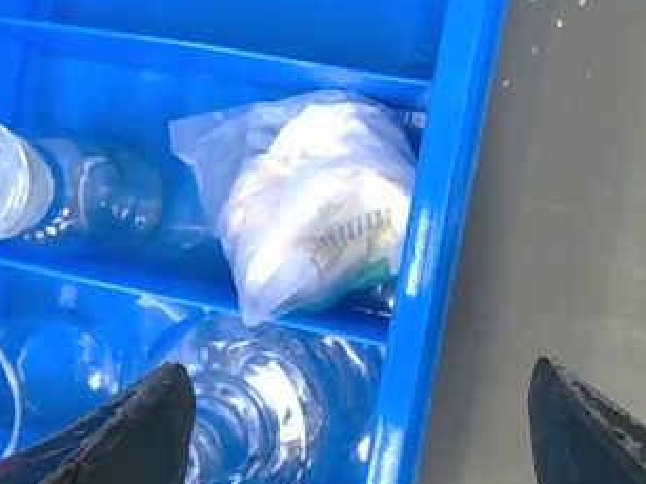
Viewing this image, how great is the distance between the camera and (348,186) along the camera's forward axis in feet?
0.902

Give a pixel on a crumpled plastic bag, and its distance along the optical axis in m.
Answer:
(308, 200), 0.275 m

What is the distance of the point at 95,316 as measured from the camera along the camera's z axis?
351mm

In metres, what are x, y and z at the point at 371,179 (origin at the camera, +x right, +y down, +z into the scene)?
(0.016, -0.020, 0.274)

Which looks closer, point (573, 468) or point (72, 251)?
point (573, 468)

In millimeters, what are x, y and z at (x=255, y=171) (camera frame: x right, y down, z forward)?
(-25, -26, 310)

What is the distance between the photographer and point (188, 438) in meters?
0.145

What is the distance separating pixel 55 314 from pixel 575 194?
218mm

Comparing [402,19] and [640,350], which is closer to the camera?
[640,350]

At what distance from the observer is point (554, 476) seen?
0.125 metres

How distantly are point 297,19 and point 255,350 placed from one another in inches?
5.28

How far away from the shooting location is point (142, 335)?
0.346m

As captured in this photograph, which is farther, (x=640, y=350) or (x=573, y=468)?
(x=640, y=350)

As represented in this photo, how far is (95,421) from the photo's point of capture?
0.372ft

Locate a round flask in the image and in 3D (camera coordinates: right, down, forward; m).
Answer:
(255, 400), at (-0.022, 0.052, 0.272)

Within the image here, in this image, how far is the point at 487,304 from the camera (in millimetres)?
312

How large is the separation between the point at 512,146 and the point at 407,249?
0.094 metres

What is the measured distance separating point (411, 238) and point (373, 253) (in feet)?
0.151

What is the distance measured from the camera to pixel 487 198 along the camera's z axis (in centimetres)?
31.2
